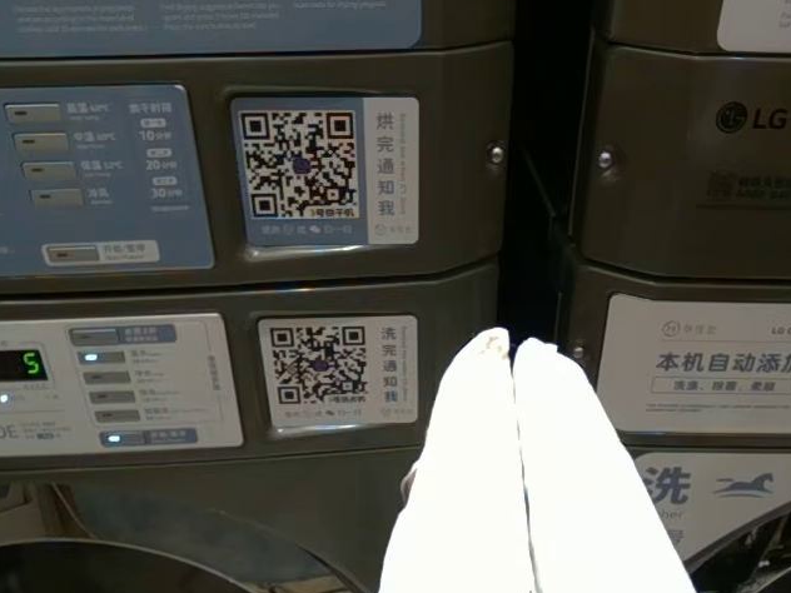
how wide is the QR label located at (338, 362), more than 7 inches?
no
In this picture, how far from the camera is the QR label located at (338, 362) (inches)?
Looking through the camera, the QR label located at (338, 362) is about 21.5 inches away.
